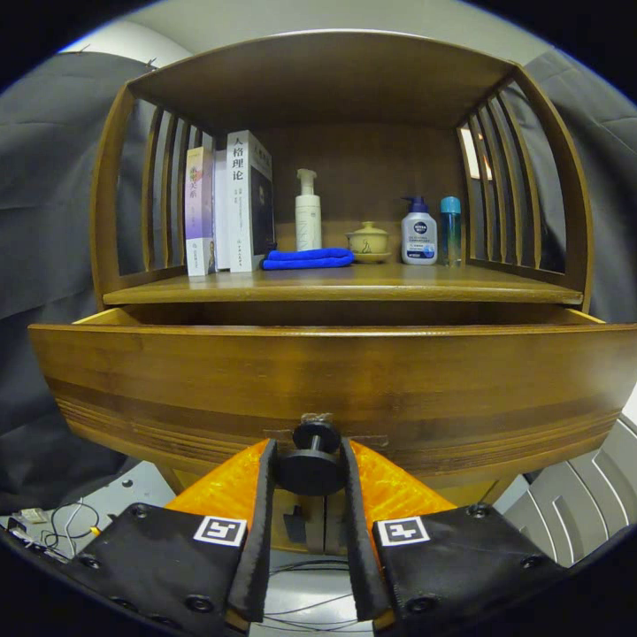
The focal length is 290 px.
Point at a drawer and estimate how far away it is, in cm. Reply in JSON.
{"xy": [343, 380], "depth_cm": 14.4}
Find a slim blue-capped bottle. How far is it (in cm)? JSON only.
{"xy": [450, 230], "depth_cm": 44.6}
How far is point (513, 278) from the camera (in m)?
0.309
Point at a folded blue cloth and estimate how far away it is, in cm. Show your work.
Pixel: (308, 259)
Opposite edges: (262, 261), (354, 256)
Span in the image = √((354 − 262)² + (261 − 256)²) = 92 px
True span ≈ 13.9 cm
Depth = focal length × true span / span in the image = 290 × 13.9 / 92 = 43.8 cm
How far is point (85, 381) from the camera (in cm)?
17.3
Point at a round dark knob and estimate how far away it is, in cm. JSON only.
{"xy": [312, 464], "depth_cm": 11.7}
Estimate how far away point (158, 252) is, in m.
0.400
